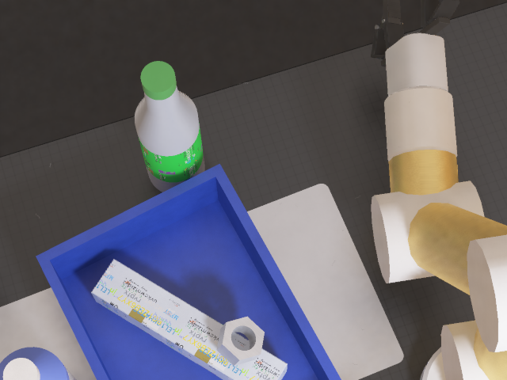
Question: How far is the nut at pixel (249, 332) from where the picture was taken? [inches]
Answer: 45.1

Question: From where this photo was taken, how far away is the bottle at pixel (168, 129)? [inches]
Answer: 43.3

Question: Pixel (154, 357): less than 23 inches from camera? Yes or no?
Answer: no

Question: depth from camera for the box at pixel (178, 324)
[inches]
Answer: 45.7

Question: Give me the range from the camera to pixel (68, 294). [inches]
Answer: 47.4

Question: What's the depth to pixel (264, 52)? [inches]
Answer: 78.6

